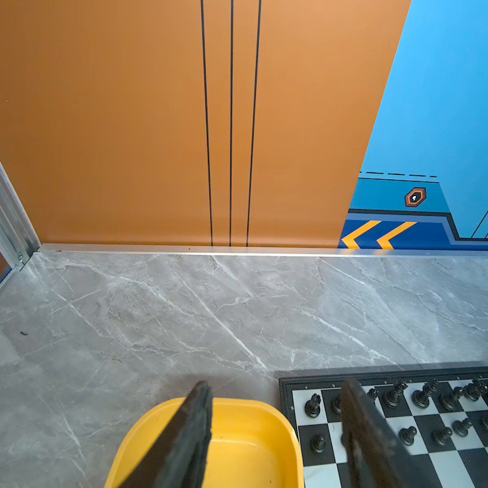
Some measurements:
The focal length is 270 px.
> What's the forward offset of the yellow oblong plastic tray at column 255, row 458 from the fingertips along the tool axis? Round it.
4 in ahead.
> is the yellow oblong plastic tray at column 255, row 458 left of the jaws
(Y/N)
Y
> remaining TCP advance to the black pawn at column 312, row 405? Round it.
About 5 in along the axis.
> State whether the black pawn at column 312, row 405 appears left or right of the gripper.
Confirmed: right.
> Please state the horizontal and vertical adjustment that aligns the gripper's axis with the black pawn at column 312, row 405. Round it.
It's 2 in right and 8 in down in the gripper's frame.
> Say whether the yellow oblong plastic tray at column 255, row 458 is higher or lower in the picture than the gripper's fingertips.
The yellow oblong plastic tray at column 255, row 458 is lower in the picture.
